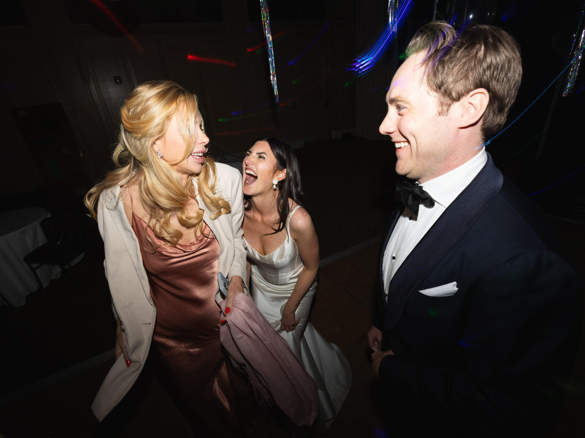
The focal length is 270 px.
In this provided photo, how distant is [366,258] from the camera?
4020mm

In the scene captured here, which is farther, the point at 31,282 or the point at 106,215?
the point at 31,282

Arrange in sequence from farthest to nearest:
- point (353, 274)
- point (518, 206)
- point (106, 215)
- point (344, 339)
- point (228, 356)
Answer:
point (353, 274), point (344, 339), point (228, 356), point (106, 215), point (518, 206)

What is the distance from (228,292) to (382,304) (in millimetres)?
878

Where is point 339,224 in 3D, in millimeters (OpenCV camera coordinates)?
(874, 111, 5058)

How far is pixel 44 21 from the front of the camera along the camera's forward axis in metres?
6.28

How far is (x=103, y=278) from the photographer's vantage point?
4.09 m

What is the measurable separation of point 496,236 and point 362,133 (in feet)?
37.8

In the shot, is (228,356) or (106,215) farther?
(228,356)

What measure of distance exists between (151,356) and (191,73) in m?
8.24

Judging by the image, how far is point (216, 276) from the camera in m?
1.78

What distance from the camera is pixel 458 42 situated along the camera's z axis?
3.30 ft

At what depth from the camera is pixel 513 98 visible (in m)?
1.04

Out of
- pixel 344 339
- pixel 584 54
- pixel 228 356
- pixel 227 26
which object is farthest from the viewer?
pixel 227 26

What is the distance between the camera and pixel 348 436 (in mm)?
2077

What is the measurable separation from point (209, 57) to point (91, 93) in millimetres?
3571

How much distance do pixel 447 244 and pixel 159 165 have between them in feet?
4.97

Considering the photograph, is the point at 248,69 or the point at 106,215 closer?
the point at 106,215

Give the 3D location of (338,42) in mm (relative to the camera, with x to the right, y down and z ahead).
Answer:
(1739, -6790, 10406)

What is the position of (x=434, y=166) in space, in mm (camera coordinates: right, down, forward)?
(590, -220, 1146)

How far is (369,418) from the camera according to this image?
2.17 m

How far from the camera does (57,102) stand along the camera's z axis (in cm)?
685

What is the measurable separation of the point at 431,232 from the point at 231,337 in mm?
1100
